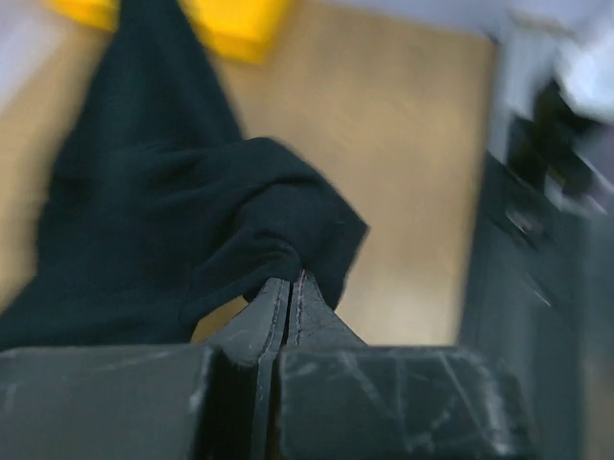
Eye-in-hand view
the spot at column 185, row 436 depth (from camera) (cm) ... 3.3
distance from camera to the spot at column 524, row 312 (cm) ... 42.0
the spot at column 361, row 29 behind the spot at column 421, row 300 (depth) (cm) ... 17.1
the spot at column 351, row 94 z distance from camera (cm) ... 54.0
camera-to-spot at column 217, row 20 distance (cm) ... 54.1
